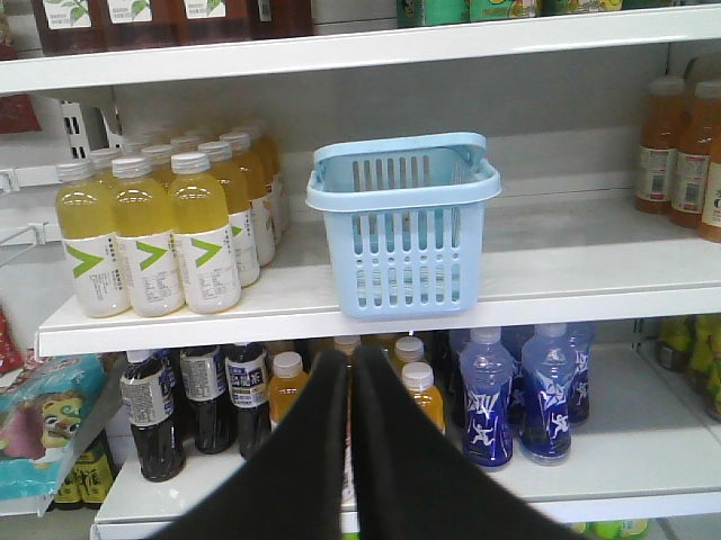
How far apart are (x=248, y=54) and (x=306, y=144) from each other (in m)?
0.394

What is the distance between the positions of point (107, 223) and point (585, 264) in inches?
22.89

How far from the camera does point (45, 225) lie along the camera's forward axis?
0.955 metres

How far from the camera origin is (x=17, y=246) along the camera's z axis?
0.979m

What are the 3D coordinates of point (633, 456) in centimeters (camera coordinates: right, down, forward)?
(41.1, 29.9, 80.1)

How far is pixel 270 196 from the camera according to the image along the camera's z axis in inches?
32.44

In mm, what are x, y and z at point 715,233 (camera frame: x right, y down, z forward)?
(486, -18, 735)

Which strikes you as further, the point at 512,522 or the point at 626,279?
the point at 626,279

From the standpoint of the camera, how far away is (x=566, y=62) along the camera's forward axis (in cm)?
88.3

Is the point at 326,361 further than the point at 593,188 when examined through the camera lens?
No

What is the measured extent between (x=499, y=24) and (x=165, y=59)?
0.323 metres

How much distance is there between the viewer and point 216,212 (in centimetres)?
62.9

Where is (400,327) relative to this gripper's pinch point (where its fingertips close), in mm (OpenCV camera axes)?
(62, 63, 516)

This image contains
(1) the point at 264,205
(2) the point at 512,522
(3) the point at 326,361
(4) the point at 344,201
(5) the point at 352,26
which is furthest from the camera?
(5) the point at 352,26

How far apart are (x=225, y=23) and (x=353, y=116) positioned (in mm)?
356

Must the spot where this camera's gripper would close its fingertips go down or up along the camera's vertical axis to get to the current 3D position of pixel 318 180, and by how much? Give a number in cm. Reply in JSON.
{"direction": "up", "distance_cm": 10.6}

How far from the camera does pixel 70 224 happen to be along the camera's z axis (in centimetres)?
63.0

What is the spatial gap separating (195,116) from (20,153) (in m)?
0.297

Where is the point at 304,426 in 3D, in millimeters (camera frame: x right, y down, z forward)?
(-6, 27, 84)

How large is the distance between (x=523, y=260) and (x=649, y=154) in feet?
0.934

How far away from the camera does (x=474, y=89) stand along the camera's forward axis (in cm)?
90.0

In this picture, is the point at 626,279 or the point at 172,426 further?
the point at 172,426

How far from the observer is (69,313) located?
27.24 inches

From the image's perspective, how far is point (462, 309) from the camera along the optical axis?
60.7 cm

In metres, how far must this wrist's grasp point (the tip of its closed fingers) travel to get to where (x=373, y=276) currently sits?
0.469

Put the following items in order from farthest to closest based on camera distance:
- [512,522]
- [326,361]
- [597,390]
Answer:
1. [597,390]
2. [326,361]
3. [512,522]

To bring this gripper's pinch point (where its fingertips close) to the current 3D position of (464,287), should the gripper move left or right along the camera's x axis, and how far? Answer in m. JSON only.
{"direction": "right", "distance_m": 0.126}
